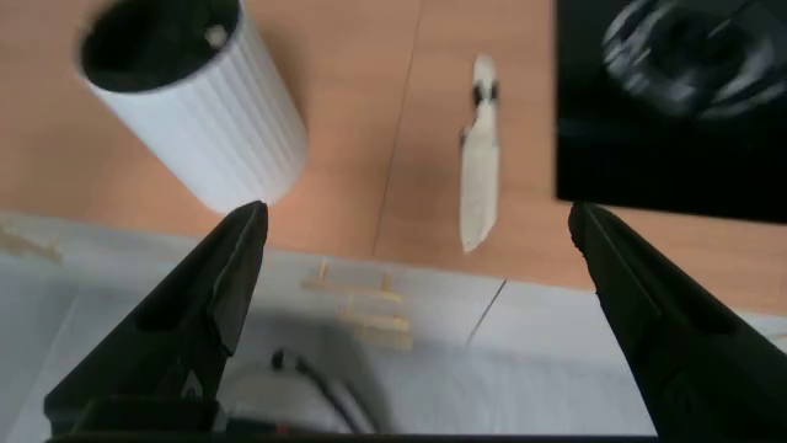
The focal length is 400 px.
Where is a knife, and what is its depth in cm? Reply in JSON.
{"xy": [480, 135], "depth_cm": 47.6}
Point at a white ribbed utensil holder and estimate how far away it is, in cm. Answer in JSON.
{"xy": [217, 122], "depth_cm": 33.2}
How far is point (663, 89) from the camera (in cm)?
49.6
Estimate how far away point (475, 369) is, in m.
1.114
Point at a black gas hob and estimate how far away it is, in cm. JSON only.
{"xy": [662, 151], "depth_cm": 46.7}
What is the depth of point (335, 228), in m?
0.457
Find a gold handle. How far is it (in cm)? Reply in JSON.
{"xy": [317, 283], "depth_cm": 56.5}
